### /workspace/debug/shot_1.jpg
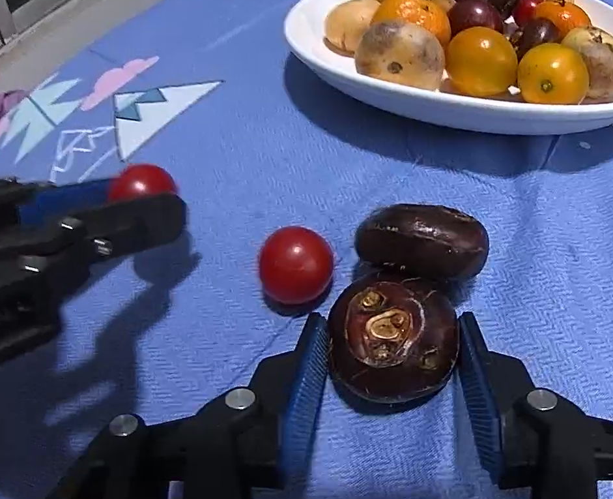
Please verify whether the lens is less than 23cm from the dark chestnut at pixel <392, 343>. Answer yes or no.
yes
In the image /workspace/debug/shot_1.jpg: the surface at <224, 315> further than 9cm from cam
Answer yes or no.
yes
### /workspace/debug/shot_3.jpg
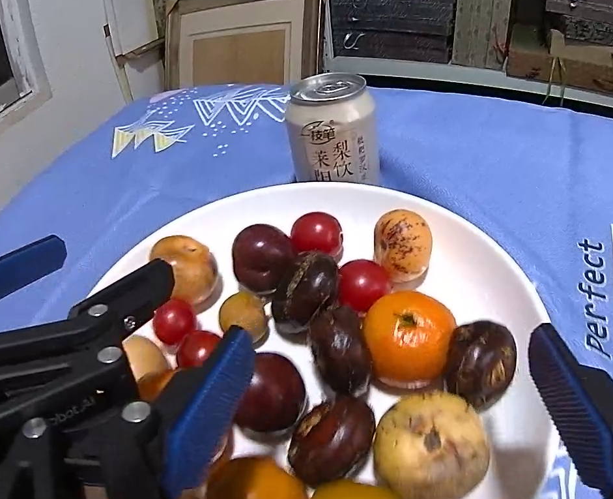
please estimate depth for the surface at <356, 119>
about 25.0cm
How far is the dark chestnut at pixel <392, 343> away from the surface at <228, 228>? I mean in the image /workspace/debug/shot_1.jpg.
about 9.9cm
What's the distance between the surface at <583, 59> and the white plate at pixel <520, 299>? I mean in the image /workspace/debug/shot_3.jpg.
about 105.4cm
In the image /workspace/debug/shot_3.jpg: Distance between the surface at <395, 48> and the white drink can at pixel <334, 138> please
about 104.7cm
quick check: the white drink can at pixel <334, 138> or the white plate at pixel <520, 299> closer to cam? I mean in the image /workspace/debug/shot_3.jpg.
the white plate
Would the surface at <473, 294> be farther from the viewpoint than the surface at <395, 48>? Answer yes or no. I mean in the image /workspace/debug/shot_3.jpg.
no
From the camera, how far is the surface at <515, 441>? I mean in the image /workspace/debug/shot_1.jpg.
about 6.3cm
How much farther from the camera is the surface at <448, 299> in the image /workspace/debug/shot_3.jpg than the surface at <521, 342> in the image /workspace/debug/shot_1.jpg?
9.0cm
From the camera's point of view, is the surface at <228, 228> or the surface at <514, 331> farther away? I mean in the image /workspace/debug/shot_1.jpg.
the surface at <228, 228>
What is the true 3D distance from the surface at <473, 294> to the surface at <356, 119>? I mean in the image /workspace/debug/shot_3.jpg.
about 13.3cm
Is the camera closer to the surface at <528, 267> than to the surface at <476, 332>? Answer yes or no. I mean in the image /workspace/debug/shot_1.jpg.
no
